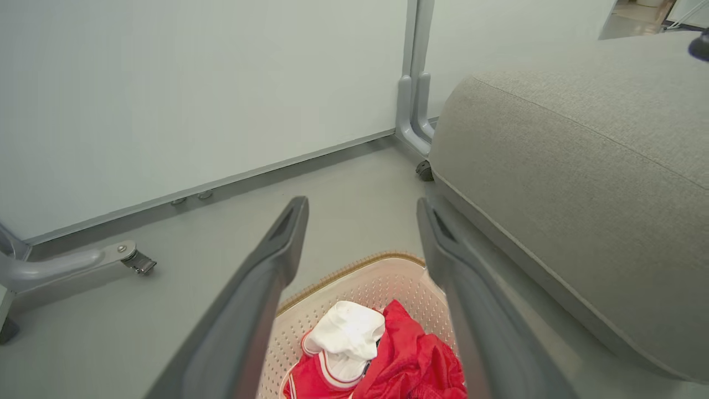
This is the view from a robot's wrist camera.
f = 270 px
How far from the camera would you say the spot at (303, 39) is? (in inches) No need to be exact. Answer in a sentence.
The depth of the spot at (303, 39) is 22 inches.
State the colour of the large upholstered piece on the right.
The large upholstered piece on the right is grey.
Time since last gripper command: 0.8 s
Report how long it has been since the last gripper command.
It has been 0.8 s since the last gripper command.
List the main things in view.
Gripper jaws, basket, red and white fabric, grey upholstered furniture, white panels on wheeled stands, floor
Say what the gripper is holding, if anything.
Nothing; the jaws are open
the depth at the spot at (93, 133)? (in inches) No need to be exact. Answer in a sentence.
The spot at (93, 133) lies at roughly 19 inches from the camera.
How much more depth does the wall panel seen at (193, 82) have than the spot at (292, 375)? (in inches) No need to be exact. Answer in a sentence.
The wall panel seen at (193, 82) is farther from the camera than the spot at (292, 375) by 6 inches.
